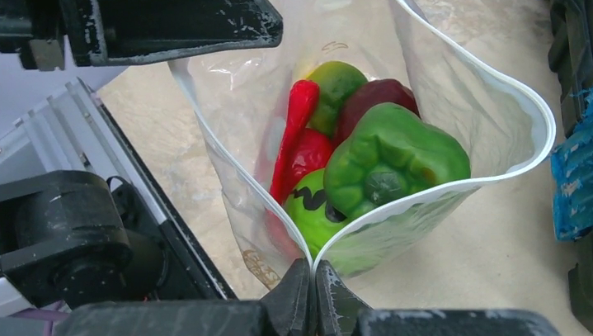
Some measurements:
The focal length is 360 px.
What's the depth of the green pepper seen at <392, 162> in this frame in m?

0.178 m.

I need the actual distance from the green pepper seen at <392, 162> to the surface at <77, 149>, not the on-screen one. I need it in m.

0.416 m.

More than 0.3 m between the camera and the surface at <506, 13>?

Yes.

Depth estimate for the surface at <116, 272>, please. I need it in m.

0.263 m.

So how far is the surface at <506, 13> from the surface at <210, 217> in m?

0.395 m.

